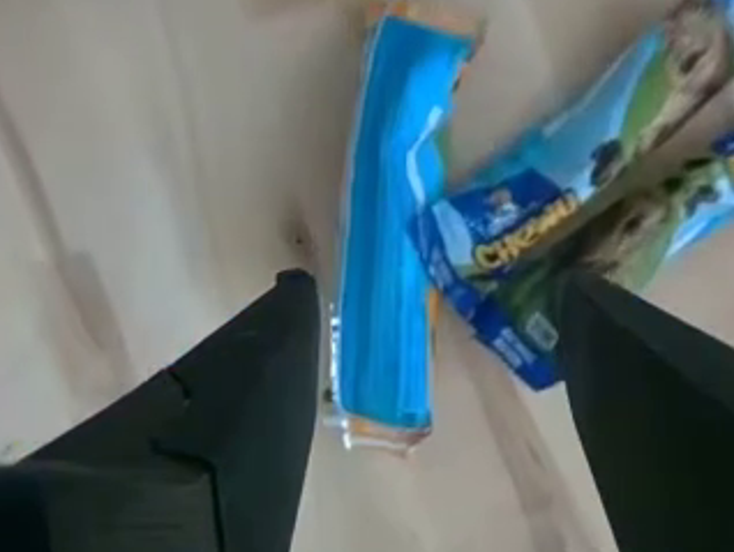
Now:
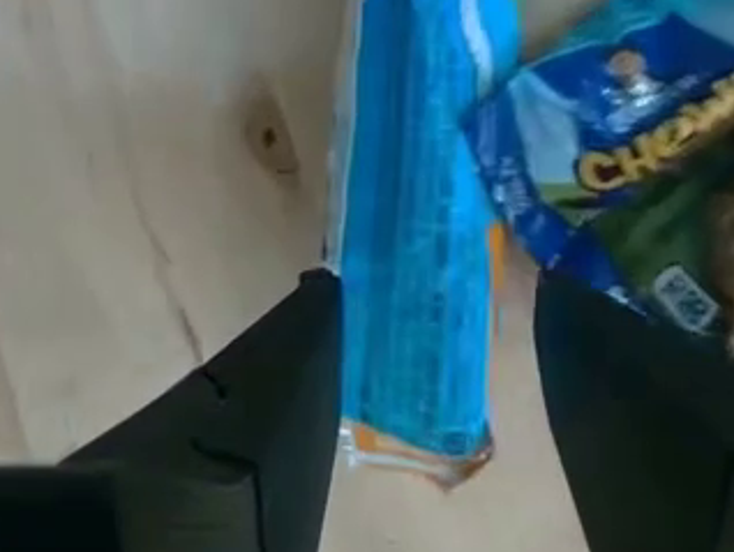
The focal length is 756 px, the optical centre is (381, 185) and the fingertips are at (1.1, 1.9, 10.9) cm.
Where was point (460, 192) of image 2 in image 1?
[408, 265]
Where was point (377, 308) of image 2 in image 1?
[362, 338]
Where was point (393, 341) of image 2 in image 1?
[372, 357]
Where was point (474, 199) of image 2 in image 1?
[416, 271]
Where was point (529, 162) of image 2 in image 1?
[448, 252]
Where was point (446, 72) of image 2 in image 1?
[398, 198]
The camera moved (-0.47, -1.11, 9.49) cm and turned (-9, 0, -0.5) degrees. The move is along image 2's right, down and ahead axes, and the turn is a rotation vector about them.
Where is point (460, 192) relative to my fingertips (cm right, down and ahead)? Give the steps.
Same point in image 1: (408, 265)
Lens distortion: small
Corrected for the turn = (408, 265) rotated by (9, 0, 0.5) degrees = (408, 146)
Shift in x = 408 - 460 = -52 px
Pixels from centre = 408 - 381 = 27 px
Depth = (focal length * move right - pixels from centre * move ahead) / shift = (756 * (-0.47) - 27 * 9.49) / (-52) = (-355.32 - 256.23) / (-52) = -611.55 / (-52) = 11.8 cm
Right of the camera = (x - centre x) * depth / focal length = (460 - 381) * 11.8 / 756 = 1.2 cm
Down from the camera = (y - centre y) * depth / focal length = (192 - 185) * 11.8 / 756 = 0.1 cm
From the fingertips = (right, down, depth) - fingertips = (1.2, 0.1, 11.8) - (1.1, 1.9, 10.9) = (0.1, -1.8, 0.9) cm
Between the fingers? maybe
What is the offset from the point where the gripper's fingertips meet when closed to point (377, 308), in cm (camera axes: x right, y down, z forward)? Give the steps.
Same point in image 1: (362, 338)
Lens distortion: small
Corrected for the turn = (362, 338) rotated by (9, 0, 0.5) degrees = (362, 217)
Shift in y = 217 - 308 = -91 px
Pixels from centre = 217 - 185 = 32 px
Depth = (focal length * move down - pixels from centre * move ahead) / shift = (756 * (-1.11) - 32 * 9.49) / (-91) = (-839.16 - 303.68) / (-91) = -1142.84 / (-91) = 12.6 cm
Right of the camera = (x - centre x) * depth / focal length = (377 - 381) * 12.6 / 756 = -0.1 cm
Down from the camera = (y - centre y) * depth / focal length = (308 - 185) * 12.6 / 756 = 2.0 cm
From the fingertips = (right, down, depth) - fingertips = (-0.1, 2.0, 12.6) - (1.1, 1.9, 10.9) = (-1.2, 0.1, 1.7) cm
Between the fingers? maybe
